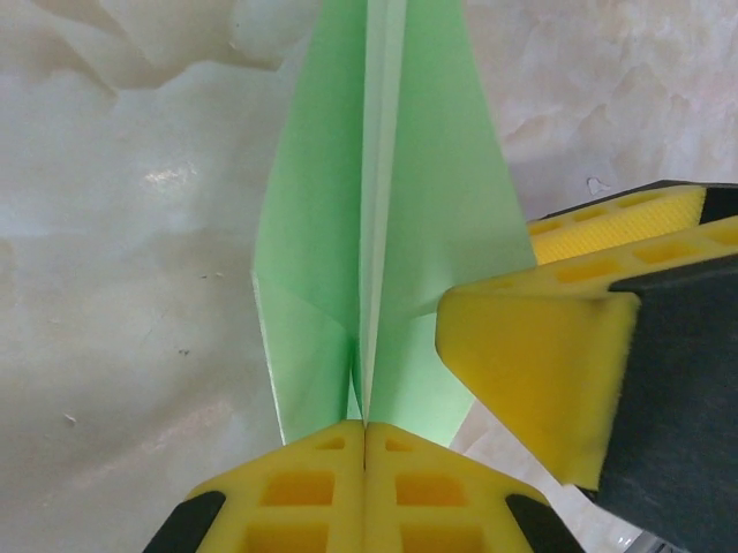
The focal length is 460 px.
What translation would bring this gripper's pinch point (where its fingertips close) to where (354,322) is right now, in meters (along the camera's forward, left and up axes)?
(0.008, 0.002, 0.025)

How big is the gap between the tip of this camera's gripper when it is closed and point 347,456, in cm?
2.0

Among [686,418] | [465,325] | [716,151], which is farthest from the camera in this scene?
[716,151]

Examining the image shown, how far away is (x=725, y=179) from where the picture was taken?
24.6cm

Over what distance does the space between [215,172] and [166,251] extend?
2.0 centimetres

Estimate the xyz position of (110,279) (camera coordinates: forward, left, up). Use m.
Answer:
(0.092, 0.051, 0.000)

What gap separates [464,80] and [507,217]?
0.030 meters

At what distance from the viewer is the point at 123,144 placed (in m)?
0.089

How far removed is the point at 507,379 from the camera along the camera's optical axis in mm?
79

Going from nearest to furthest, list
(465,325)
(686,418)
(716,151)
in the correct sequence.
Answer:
(686,418)
(465,325)
(716,151)

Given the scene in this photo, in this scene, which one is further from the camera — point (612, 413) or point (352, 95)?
point (352, 95)

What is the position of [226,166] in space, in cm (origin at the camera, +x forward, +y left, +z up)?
(10.0, 3.0, 2.5)

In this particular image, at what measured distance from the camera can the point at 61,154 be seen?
8.4 cm

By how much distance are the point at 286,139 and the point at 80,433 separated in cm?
7.6

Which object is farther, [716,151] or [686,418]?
[716,151]

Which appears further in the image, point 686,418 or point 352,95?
point 352,95

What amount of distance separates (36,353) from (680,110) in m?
0.258

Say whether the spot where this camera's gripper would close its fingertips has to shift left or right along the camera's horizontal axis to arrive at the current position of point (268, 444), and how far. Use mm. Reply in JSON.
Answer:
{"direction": "left", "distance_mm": 25}

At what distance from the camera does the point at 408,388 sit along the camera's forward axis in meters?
0.107

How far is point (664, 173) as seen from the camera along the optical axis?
20.8 cm

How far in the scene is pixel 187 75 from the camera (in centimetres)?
9.3

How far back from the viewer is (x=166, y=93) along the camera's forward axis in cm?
9.1

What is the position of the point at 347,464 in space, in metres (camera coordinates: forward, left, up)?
(0.072, 0.002, -0.029)

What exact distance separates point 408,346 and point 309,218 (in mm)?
36

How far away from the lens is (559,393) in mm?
70

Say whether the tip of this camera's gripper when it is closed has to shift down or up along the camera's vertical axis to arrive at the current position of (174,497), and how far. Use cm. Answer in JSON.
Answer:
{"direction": "down", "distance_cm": 1.8}
